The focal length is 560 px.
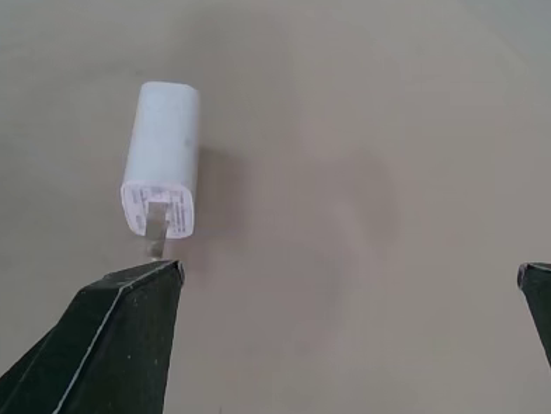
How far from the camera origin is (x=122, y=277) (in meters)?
0.086

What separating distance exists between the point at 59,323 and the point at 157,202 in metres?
0.113

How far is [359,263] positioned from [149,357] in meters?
0.126

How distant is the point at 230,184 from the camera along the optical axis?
216mm

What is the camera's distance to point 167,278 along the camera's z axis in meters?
0.097

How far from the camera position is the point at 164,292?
0.312 ft

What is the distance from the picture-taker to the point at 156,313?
8.9cm

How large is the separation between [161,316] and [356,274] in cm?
11.3

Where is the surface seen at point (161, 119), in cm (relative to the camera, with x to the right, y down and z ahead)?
(-3.8, -2.9, 19.1)

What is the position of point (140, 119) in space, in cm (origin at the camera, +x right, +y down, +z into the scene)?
(-4.5, -2.9, 19.3)

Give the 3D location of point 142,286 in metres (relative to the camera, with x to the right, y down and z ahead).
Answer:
(-0.020, 0.012, 0.083)

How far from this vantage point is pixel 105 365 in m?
0.068

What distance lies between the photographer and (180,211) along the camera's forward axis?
0.184m

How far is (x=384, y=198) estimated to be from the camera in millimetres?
224

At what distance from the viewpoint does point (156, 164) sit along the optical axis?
180 mm

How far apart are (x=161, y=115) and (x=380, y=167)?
9.3 cm
